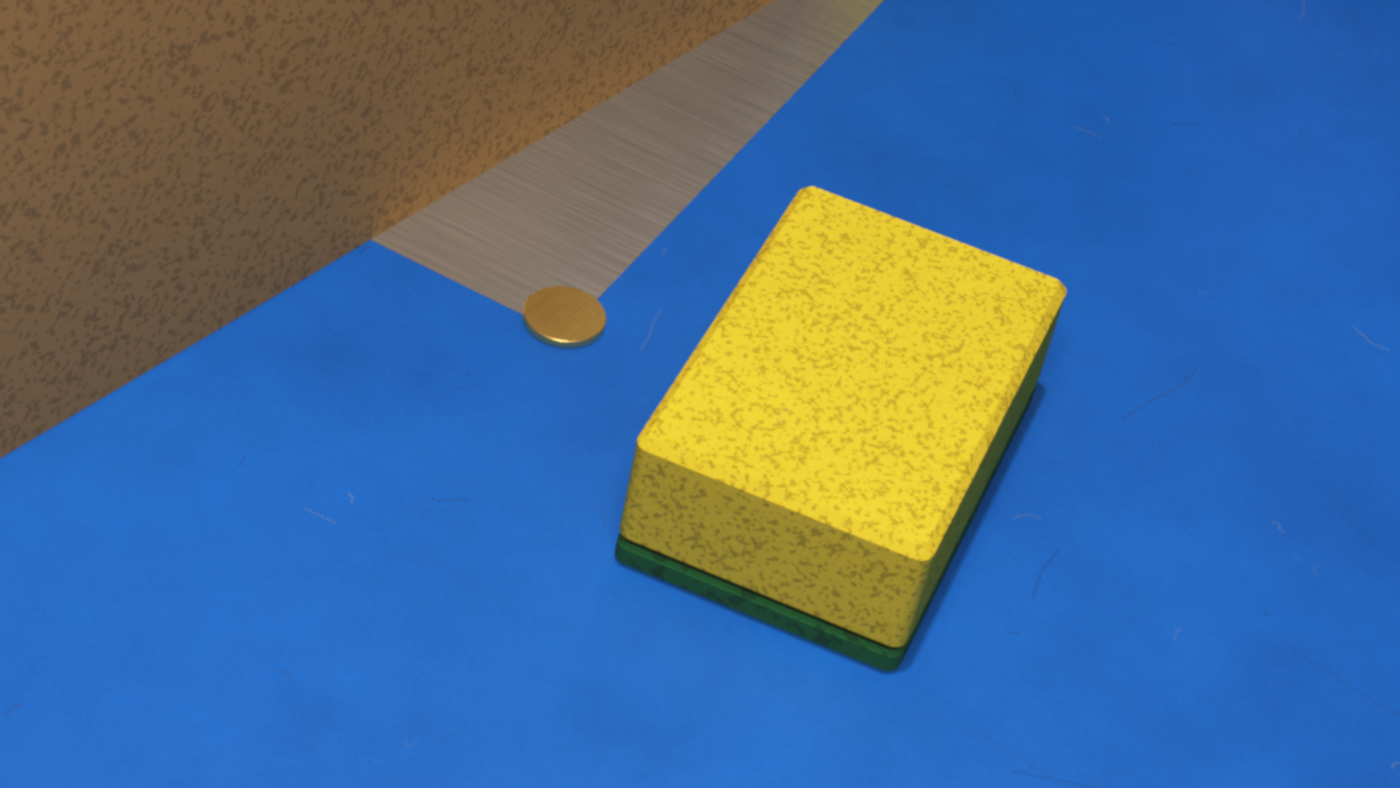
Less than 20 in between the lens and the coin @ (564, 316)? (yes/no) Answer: No
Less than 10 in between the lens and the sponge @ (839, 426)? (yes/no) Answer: No
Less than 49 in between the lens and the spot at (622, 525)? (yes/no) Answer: Yes
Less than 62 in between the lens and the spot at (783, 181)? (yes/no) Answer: Yes
